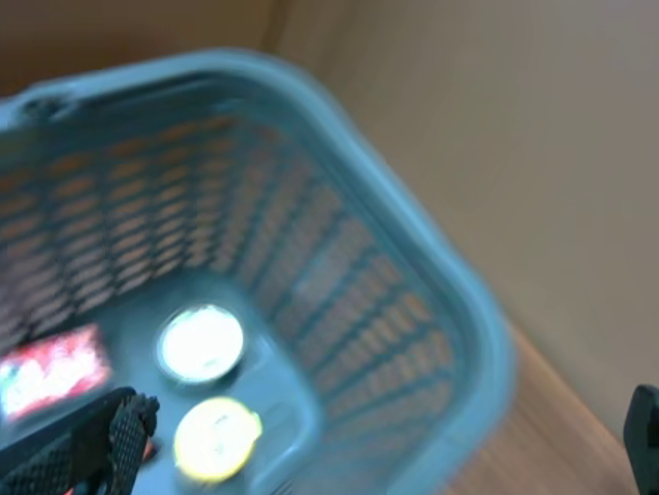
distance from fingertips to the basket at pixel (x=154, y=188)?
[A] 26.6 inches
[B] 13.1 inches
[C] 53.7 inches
[B]
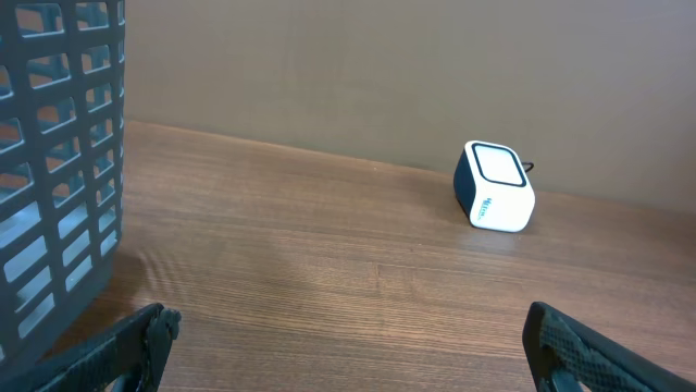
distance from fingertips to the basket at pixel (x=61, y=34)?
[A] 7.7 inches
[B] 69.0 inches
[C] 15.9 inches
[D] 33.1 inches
[A]
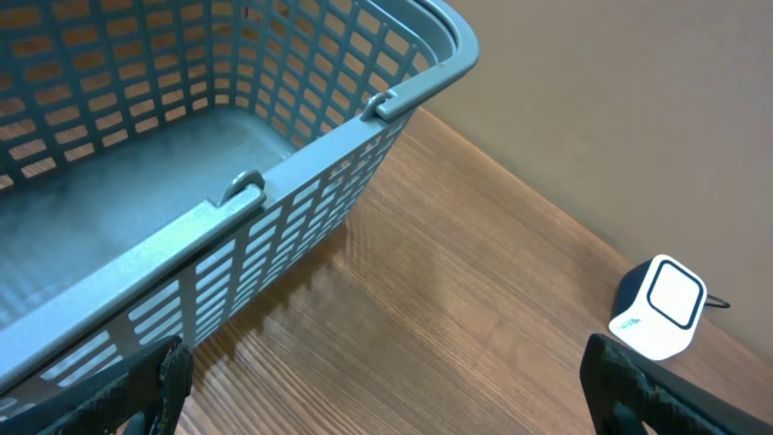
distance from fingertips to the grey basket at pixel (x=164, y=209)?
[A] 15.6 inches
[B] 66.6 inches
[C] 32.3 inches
[A]
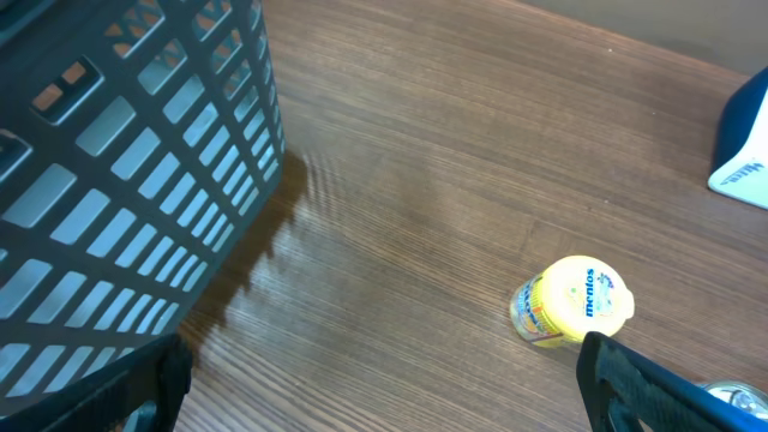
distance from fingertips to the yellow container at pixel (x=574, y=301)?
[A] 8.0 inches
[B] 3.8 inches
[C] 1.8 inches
[A]
